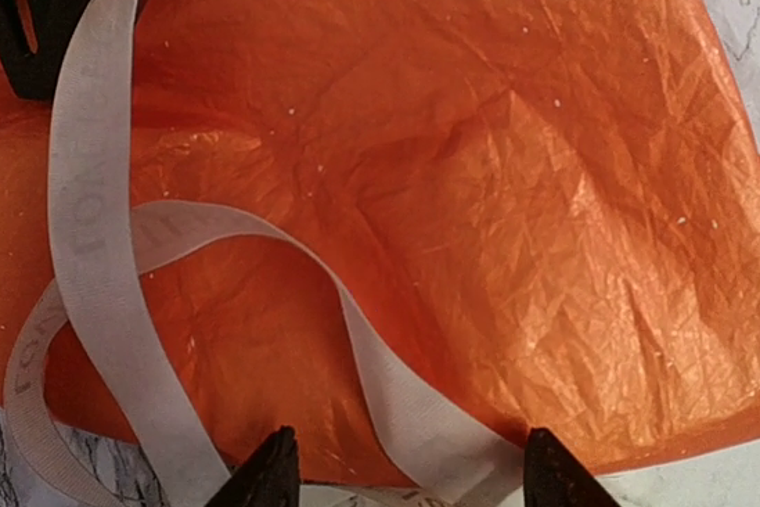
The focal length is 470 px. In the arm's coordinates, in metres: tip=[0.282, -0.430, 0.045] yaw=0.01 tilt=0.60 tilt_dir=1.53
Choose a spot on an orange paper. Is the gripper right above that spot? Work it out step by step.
Orange paper: pixel (467, 89)
Spot straight below the gripper: (410, 452)
Gap right in the image ≈ 0.015 m
Gap up in the image ≈ 0.082 m
Image right, in the arm's axes = (cos(yaw), sin(yaw)) = (cos(0.01), sin(0.01)) = (1.000, 0.010)
Image up, in the arm's axes = (-sin(yaw), cos(yaw)) = (-0.010, 1.000)
Move = gap right × image right + gap up × image up = 0.015 × (1.000, 0.010) + 0.082 × (-0.010, 1.000) = (0.014, 0.082) m
Target = tip + move = (0.282, -0.430) + (0.014, 0.082) = (0.296, -0.348) m
Distance to move = √(0.014² + 0.082²) = 0.083 m
Lined up (within 0.02 m)? 0.083 ≥ 0.02, so no
